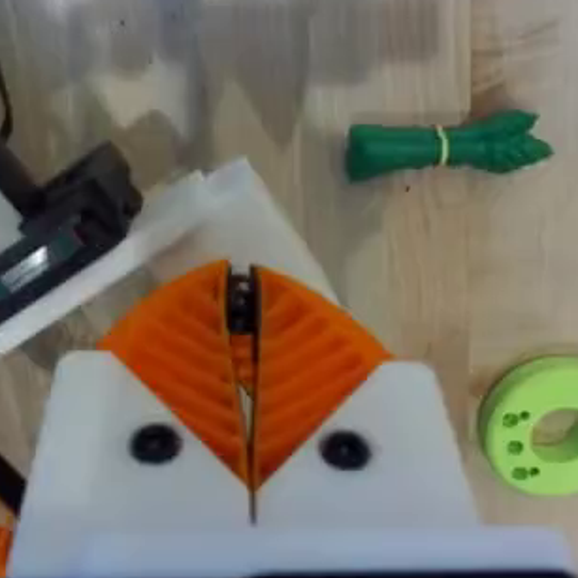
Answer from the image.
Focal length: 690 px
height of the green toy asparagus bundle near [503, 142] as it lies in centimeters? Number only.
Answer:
3.1
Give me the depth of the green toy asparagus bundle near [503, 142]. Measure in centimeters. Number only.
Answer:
34.6
